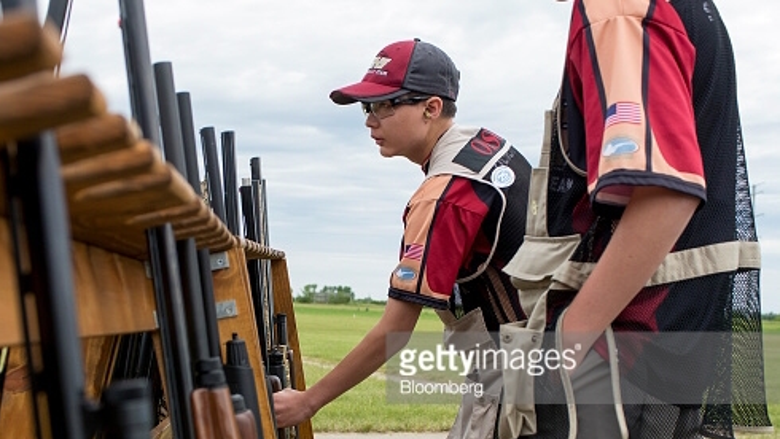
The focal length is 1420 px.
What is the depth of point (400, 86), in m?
2.75
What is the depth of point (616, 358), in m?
1.99
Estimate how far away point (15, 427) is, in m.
2.13
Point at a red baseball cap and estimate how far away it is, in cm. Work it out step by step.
Location: (405, 73)
Endpoints: (330, 94), (454, 64)
Size in pixels = √((454 − 330)² + (94 − 64)²) = 128 px
Actual size ≈ 25.0 cm
Depth = focal length × actual size ÷ size in pixels = 1420 × 25.0 ÷ 128 = 277.3 cm
